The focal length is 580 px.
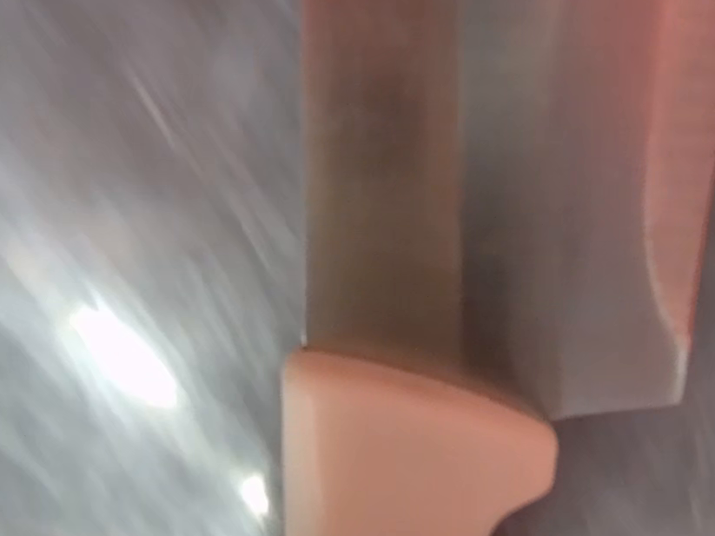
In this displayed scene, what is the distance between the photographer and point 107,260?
80 mm

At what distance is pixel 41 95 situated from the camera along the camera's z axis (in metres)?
0.07

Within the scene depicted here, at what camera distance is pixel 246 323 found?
81 mm

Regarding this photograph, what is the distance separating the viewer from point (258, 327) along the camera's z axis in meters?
0.08

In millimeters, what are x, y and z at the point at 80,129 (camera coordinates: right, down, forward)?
(-34, -16, 76)

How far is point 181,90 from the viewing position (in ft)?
0.24

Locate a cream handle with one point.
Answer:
(392, 519)

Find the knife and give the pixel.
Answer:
(510, 110)

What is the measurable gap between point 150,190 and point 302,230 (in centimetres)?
2.0

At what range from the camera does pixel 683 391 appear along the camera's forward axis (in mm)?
81

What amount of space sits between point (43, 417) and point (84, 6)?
0.05 meters

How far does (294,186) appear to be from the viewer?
3.00 inches

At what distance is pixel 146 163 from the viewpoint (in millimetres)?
76

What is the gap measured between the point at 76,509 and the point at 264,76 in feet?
0.22

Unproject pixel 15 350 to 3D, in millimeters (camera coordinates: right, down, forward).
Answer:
(-48, 11, 84)

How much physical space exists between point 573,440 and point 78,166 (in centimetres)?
7.7
